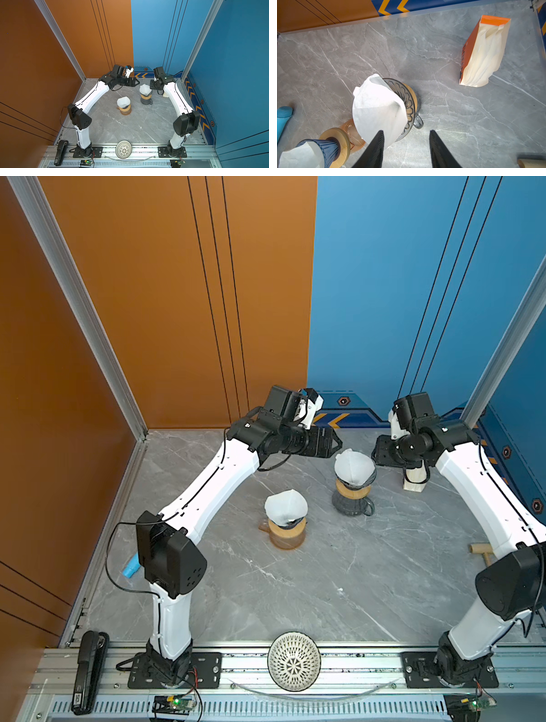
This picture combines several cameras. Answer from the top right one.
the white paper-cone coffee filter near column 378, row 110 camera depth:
15.6 centimetres
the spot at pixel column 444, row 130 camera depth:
30.7 centimetres
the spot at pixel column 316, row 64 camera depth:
43.1 centimetres
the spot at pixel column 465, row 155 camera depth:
28.9 centimetres
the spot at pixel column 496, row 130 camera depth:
28.3 centimetres
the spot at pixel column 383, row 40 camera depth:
38.7 centimetres
